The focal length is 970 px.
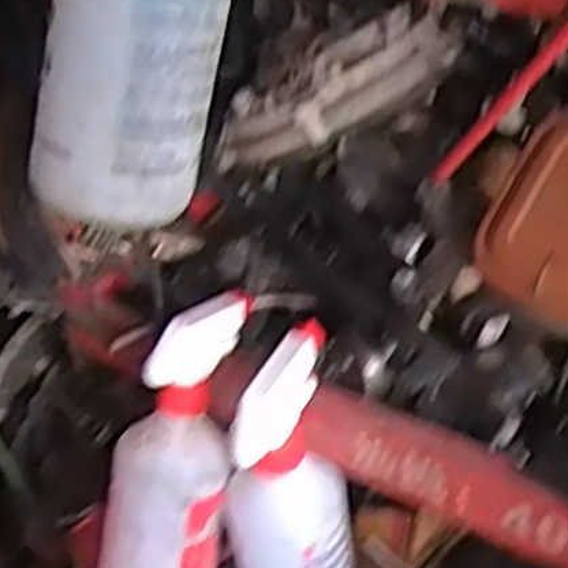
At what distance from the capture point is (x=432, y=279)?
568 millimetres

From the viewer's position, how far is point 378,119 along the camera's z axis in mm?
642

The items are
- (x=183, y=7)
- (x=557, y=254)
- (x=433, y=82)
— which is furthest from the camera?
(x=433, y=82)

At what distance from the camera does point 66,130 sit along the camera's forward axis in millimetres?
387

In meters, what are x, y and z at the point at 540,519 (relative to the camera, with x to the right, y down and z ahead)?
(0.138, 0.126, 0.530)

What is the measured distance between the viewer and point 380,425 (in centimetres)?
56.4

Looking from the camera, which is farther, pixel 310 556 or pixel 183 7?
pixel 310 556

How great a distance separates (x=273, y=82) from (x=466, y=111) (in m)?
0.14

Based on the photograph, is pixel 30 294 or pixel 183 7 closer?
pixel 183 7

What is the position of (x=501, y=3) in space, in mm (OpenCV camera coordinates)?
(82, -106, 356)

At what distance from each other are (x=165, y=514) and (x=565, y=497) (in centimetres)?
23.8

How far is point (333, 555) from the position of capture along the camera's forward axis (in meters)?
0.62

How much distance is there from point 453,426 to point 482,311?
6.9 centimetres

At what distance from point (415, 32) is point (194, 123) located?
291 mm

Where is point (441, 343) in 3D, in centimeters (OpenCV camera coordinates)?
(8.9, 3.3, 54.7)

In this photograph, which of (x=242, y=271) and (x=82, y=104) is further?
(x=242, y=271)

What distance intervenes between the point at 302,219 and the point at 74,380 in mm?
201

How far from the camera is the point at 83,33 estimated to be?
1.210 ft

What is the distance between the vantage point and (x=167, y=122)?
1.275 feet

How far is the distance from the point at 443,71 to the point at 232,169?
0.562 ft

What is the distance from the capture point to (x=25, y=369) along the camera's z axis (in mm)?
711

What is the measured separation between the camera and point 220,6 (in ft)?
1.25

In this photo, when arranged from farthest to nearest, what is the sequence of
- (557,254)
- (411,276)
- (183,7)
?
(411,276) → (557,254) → (183,7)
